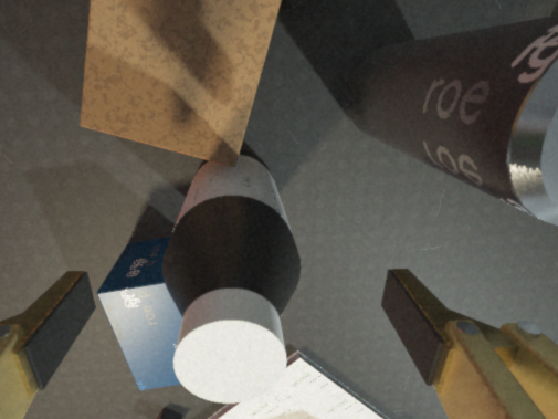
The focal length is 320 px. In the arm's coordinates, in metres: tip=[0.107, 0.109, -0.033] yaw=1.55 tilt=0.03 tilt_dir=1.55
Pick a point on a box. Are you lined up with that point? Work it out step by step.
Box: pixel (143, 313)
Spot straight below the gripper: (238, 245)
Offset right in the picture ≈ -0.055 m
Offset up in the picture ≈ -0.058 m
Picture right, in the arm's axes = (cos(yaw), sin(yaw)) = (cos(1.55), sin(1.55)) = (0.021, 1.000)
Picture up, in the arm's axes = (-sin(yaw), cos(yaw)) = (-1.000, 0.021)
Move = offset right · picture right + offset up · picture up = -0.055 · (0.021, 1.000) + (-0.058) · (-1.000, 0.021) = (0.057, -0.056) m
Goal = tip + move = (0.107, 0.109) + (0.057, -0.056) = (0.164, 0.053) m
Length of the move = √(0.057² + (-0.056)²) = 0.080 m
Lined up (within 0.02 m)? 0.080 ≥ 0.02, so no
